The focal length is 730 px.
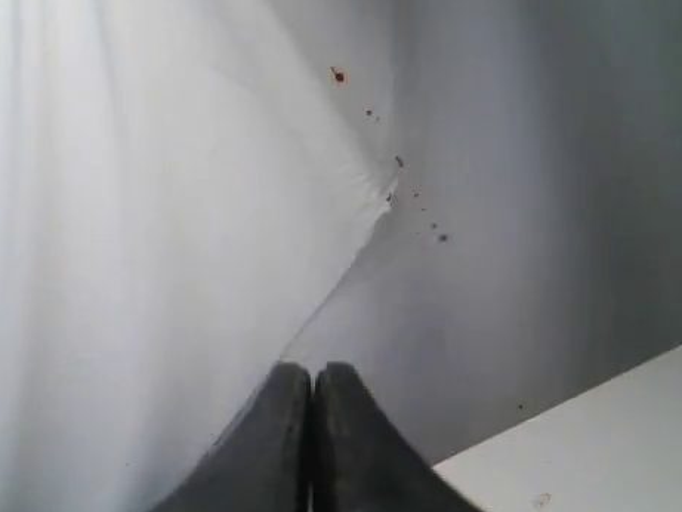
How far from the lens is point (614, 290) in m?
0.782

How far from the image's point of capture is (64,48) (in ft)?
2.380

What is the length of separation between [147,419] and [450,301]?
0.362 metres

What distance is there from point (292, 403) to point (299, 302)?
26.54 inches

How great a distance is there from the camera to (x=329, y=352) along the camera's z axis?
2.634ft

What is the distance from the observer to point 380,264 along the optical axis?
77.2cm

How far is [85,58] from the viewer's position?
72.4 centimetres

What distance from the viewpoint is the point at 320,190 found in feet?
2.422

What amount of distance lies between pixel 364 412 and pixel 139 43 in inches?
27.02

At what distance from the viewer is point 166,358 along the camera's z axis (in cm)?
79.3

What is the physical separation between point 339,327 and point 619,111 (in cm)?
35.5

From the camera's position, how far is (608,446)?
1.850ft

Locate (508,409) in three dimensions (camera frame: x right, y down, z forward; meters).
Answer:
(0.183, 0.168, 0.817)

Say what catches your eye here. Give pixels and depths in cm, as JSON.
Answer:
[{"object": "table", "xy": [629, 472], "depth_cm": 52.3}, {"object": "cloth", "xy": [52, 221], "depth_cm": 76.1}]

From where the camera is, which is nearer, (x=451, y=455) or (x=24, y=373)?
(x=451, y=455)

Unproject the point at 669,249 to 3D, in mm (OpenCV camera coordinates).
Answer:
(335, -7, 771)
